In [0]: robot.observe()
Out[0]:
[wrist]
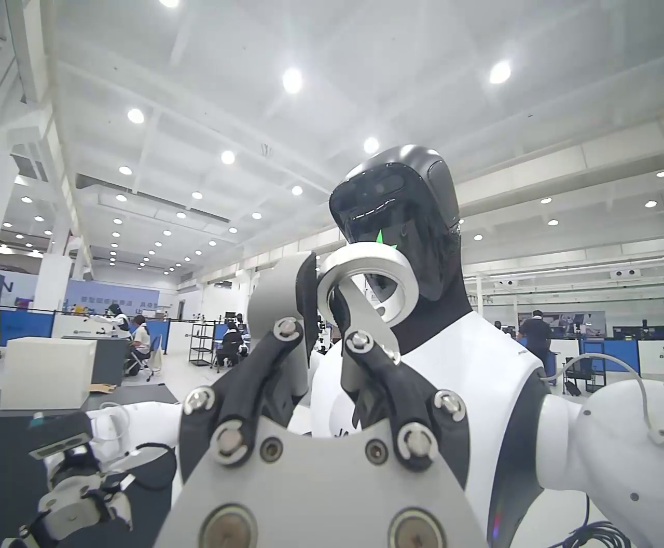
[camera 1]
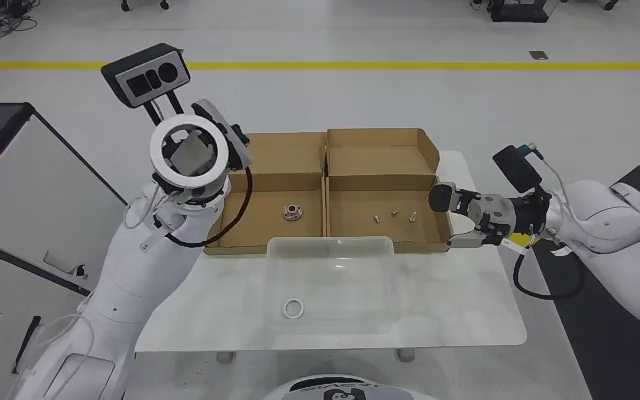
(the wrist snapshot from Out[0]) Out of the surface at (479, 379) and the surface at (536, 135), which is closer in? surface at (479, 379)
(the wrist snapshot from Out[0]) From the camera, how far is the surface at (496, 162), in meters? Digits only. 4.7
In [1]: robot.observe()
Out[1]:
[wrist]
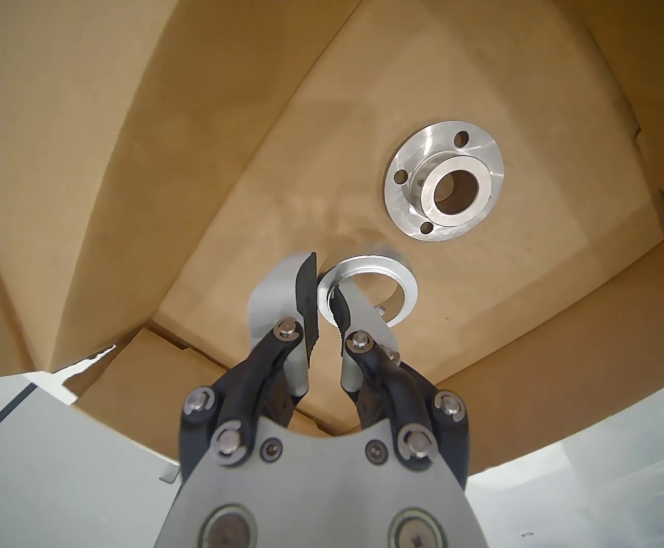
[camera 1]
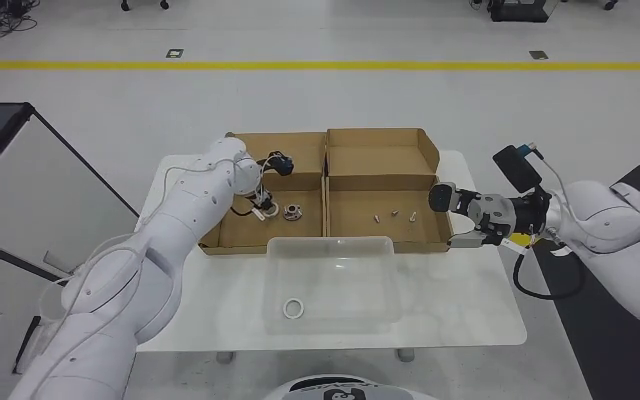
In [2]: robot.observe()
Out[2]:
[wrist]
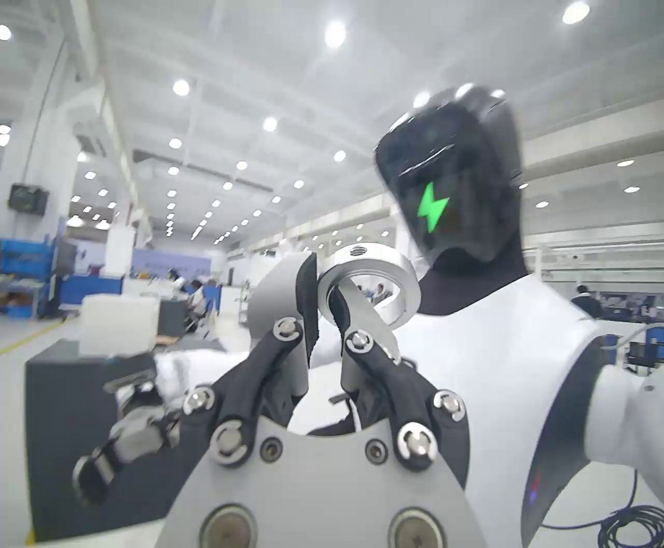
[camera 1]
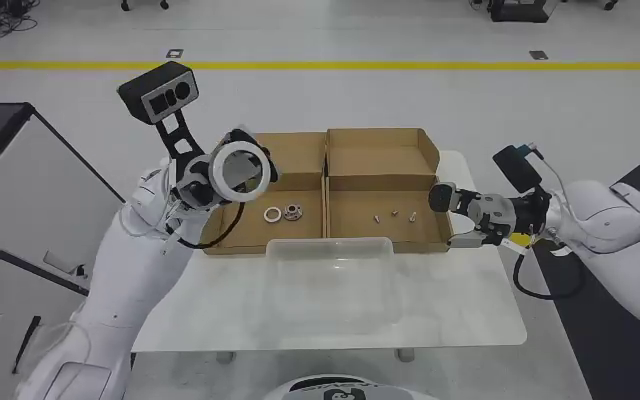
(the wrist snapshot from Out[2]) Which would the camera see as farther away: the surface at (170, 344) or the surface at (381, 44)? surface at (381, 44)
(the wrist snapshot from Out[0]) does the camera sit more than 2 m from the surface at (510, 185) yes
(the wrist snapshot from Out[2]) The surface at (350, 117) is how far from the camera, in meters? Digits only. 4.8
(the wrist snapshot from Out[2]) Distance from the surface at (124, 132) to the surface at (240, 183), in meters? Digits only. 3.0
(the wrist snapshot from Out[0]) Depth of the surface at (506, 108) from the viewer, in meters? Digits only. 3.7
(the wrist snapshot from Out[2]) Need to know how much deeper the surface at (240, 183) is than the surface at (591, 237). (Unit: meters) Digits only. 2.2
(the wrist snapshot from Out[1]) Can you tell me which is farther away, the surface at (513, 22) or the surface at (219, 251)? surface at (219, 251)
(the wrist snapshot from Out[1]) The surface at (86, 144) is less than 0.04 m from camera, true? no
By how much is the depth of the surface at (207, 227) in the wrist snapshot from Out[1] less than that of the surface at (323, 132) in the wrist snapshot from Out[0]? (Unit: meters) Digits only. 4.3
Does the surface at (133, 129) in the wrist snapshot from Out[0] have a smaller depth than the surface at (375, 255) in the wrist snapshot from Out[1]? no
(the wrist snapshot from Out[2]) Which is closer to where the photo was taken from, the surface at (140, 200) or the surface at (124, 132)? surface at (124, 132)
